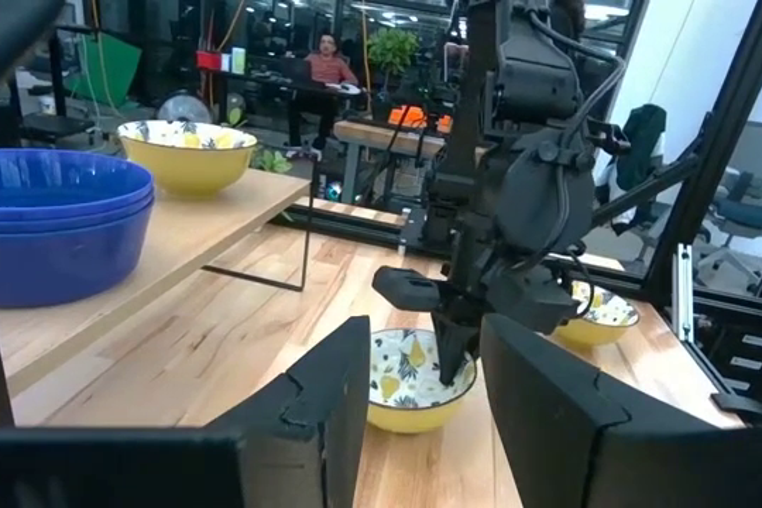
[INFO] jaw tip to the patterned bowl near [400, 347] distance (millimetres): 335
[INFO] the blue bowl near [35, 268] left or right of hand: left
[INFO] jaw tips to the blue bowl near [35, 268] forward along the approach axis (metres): 0.11
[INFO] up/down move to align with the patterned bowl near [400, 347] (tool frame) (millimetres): down: 174
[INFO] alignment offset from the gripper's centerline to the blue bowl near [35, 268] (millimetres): left: 187, down: 27
